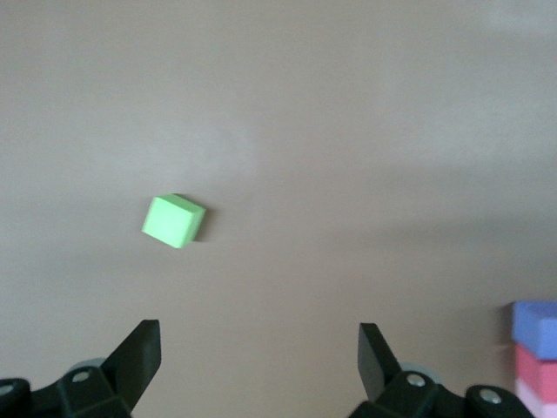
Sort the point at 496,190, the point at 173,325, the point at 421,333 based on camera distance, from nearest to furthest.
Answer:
the point at 496,190 < the point at 421,333 < the point at 173,325

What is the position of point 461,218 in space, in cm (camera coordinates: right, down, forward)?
(27.8, 0.8, 51.7)

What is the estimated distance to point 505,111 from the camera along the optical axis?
19.33 inches

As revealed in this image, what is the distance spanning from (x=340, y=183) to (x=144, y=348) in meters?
0.430

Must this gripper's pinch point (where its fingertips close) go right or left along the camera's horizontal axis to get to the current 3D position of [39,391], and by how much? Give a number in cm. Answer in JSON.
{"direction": "left", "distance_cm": 6.5}

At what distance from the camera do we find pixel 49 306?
0.598 meters

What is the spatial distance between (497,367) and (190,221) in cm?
54.5

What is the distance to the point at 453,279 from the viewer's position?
531mm

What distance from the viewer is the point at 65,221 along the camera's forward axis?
0.573 metres

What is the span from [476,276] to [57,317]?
71.7cm

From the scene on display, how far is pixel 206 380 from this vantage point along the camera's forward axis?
592 millimetres

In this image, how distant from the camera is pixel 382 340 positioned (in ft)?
0.436

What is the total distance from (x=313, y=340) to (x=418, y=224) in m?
0.255

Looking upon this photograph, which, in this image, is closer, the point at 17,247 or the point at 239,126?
the point at 239,126

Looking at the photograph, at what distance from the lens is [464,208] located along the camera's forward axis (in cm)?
51.5

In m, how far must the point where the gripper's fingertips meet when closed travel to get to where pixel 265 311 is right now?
0.414

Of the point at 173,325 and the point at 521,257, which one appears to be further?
the point at 173,325

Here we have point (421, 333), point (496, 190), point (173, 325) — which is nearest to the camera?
point (496, 190)

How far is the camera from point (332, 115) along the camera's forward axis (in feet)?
1.680

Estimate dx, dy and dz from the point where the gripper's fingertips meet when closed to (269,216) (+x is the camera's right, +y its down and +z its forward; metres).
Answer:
(-0.009, -0.056, 0.378)

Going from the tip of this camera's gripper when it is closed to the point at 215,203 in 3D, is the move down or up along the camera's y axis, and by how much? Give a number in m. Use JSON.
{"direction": "up", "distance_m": 0.077}

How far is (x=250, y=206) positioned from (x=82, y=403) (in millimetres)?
457

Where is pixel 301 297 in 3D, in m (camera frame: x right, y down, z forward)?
(0.034, 0.139, 0.556)

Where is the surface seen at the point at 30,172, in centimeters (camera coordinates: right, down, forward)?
(-42.6, -6.8, 56.6)

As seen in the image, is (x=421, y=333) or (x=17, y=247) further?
(x=17, y=247)

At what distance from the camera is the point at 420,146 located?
50.8 cm

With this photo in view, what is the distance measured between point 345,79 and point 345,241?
248 mm
